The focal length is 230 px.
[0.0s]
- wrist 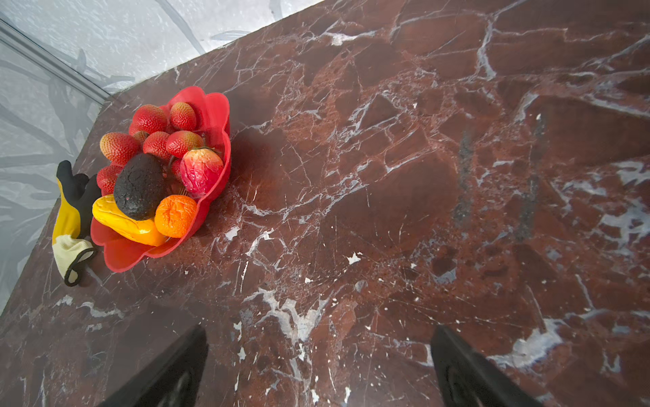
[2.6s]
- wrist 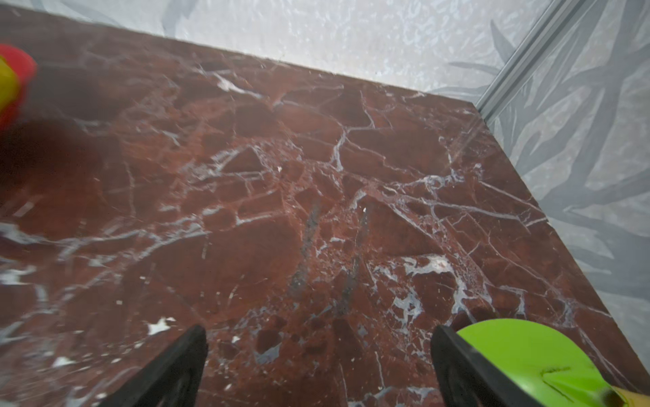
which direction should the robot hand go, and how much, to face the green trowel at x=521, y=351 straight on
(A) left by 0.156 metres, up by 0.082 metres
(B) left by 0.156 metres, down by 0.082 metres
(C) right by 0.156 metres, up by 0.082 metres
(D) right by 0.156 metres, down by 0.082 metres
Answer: (D)
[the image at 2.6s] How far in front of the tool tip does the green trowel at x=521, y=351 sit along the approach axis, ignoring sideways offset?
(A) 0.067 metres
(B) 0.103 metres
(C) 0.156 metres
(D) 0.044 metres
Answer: (D)
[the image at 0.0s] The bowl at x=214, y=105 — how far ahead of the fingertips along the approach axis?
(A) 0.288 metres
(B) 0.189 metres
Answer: (A)
